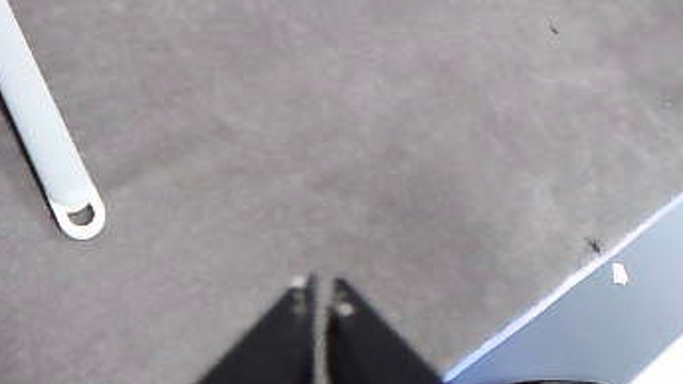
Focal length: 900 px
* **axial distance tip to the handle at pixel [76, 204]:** 22 cm
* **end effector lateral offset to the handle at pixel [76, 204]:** 10 cm left
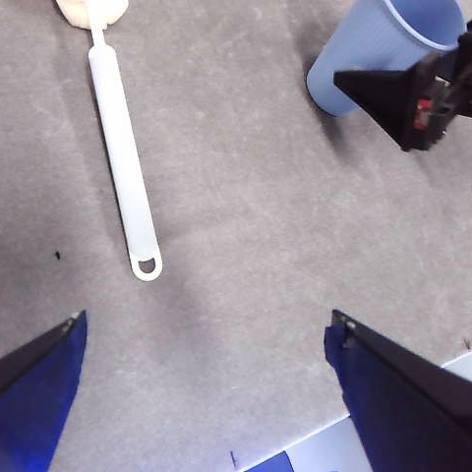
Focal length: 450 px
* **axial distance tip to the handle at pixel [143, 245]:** 15 cm
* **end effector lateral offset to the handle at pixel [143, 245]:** 4 cm left
